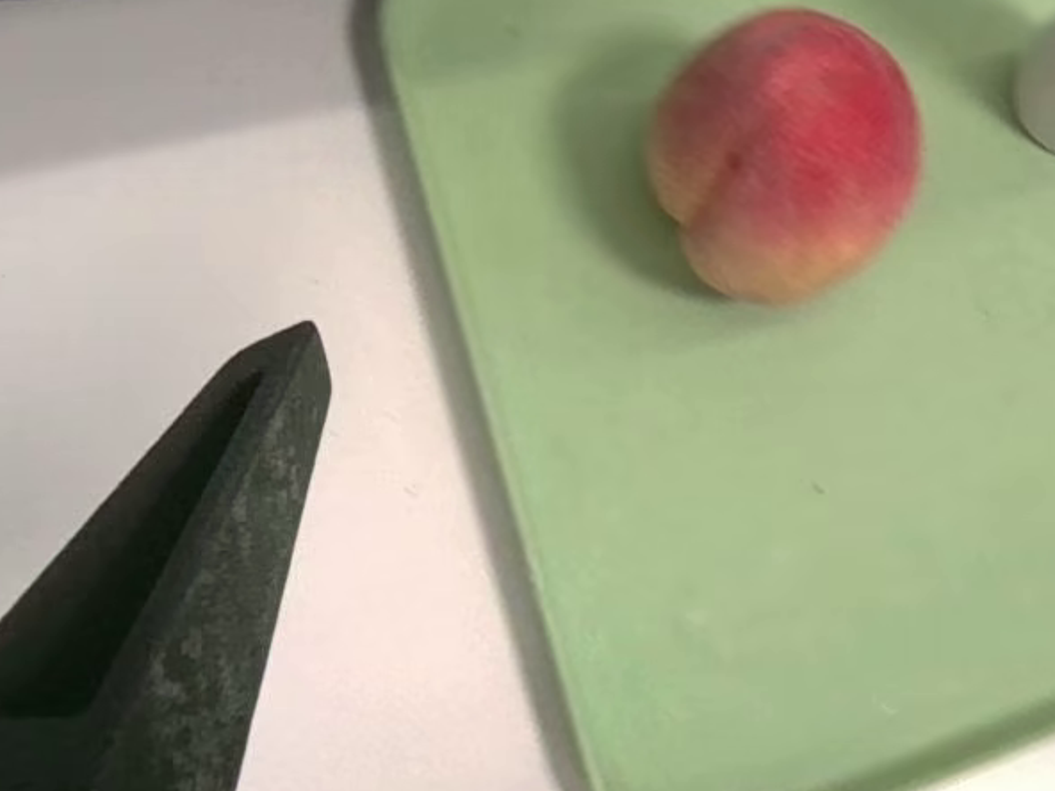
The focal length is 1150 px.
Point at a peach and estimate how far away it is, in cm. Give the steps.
Position in the image: (785, 152)
Edges: (723, 31), (853, 272)
Size in pixels = sqrt((853 - 723)^2 + (272 - 31)^2) = 274 px
Physical size ≈ 6.8 cm
Depth = focal length * physical size / size in pixels = 1150 * 6.8 / 274 = 28.5 cm
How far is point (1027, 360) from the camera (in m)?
0.356
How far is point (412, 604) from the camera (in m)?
0.300
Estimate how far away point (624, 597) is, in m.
0.313
